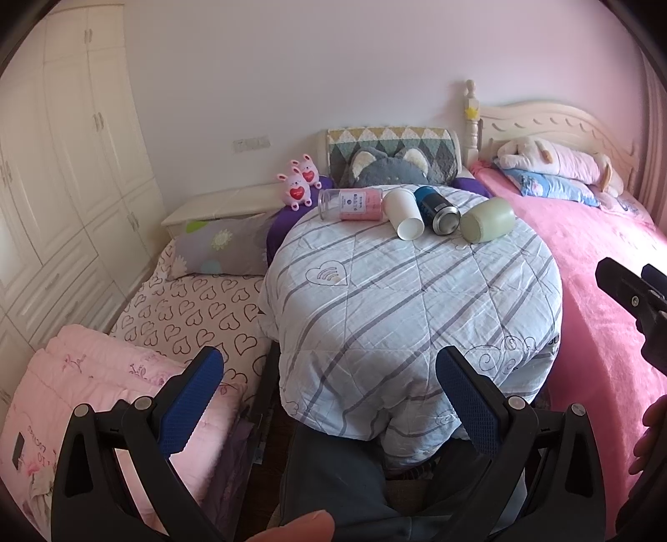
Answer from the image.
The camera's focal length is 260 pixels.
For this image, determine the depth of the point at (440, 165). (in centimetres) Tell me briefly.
The range from the camera to the point at (440, 165) is 112.4 centimetres.

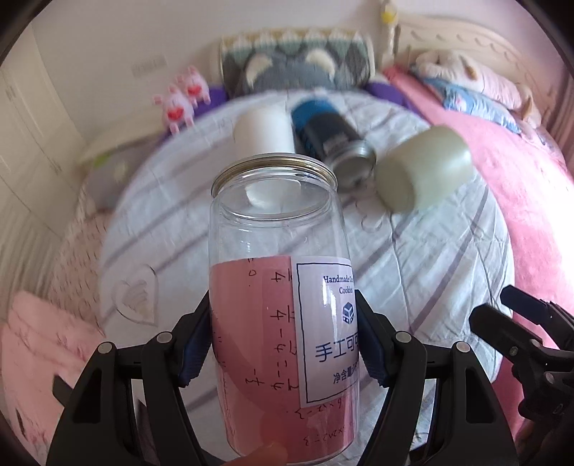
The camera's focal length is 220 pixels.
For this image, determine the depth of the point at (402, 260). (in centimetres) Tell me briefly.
The range from the camera to the point at (402, 260) is 18.1 centimetres.

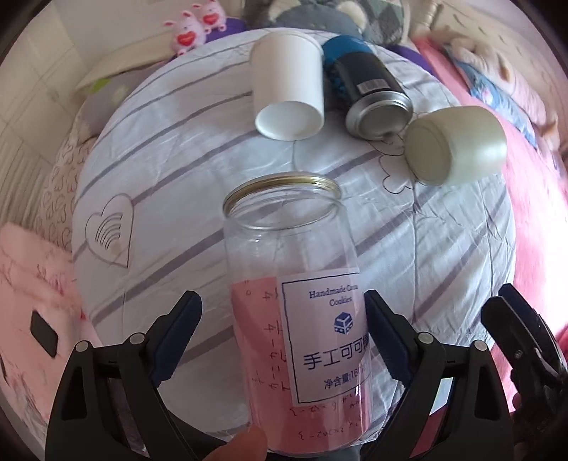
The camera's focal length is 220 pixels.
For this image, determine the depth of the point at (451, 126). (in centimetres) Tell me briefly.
The range from the camera to the point at (451, 126) is 11.5 centimetres.

